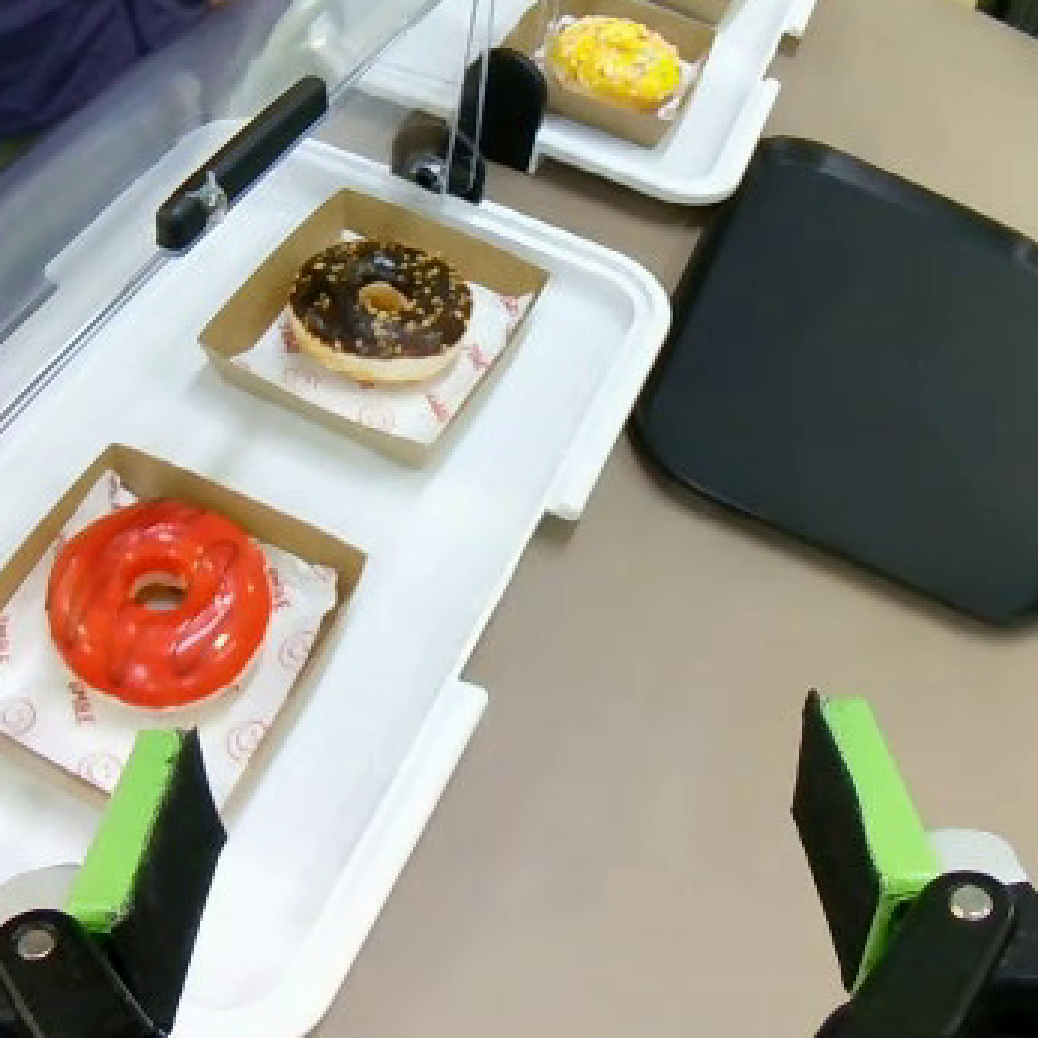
In the depth comparison of the black tray at (863, 387) and the yellow donut, the closer one is the black tray.
In reality, the yellow donut is 0.093 m wide.
